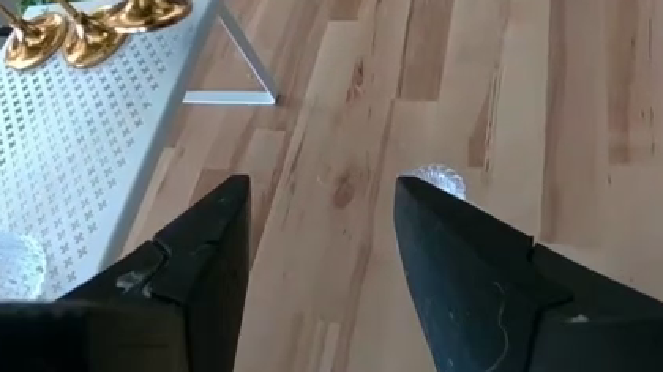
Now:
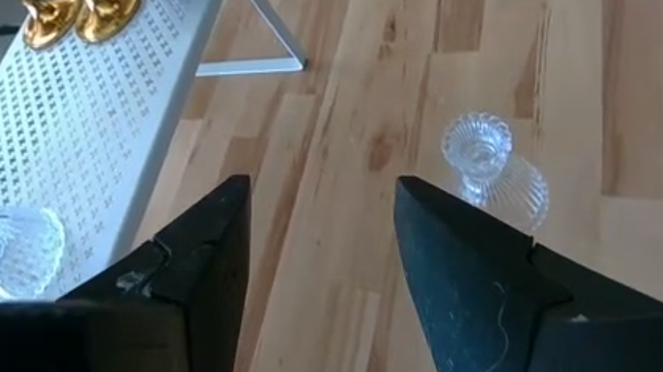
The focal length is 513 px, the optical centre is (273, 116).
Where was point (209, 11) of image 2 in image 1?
[193, 51]
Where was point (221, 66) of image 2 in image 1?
[196, 95]
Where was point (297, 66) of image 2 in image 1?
[269, 101]
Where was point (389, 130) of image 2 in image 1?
[353, 169]
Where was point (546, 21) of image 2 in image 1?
[498, 77]
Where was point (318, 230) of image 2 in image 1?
[283, 261]
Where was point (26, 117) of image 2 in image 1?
[7, 138]
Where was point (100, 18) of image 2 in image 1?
[88, 45]
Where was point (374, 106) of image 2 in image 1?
[341, 145]
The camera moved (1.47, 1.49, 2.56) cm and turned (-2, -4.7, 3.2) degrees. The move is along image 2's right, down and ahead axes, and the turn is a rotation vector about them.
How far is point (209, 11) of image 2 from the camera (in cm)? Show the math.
Same point in image 1: (193, 51)
Lens distortion: small
Corrected for the turn = (193, 51) rotated by (2, 4.7, -3.2) degrees = (231, 37)
Disparity in y = 37 - 11 = 26 px
Pixels from centre = 37 - 116 = -79 px
Depth = (focal length * move down - pixels from centre * move ahead) / disparity = (513 * 1.49 - (-79) * 2.56) / 26 = (764.37 - (-202.24)) / 26 = 966.61 / 26 = 37.2 cm
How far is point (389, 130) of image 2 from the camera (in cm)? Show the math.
Same point in image 1: (353, 169)
Lens distortion: small
Corrected for the turn = (353, 169) rotated by (2, 4.7, -3.2) degrees = (399, 146)
Disparity in y = 146 - 130 = 16 px
Pixels from centre = 146 - 116 = 30 px
Depth = (focal length * move down - pixels from centre * move ahead) / disparity = (513 * 1.49 - 30 * 2.56) / 16 = (764.37 - 76.8) / 16 = 687.57 / 16 = 43.0 cm
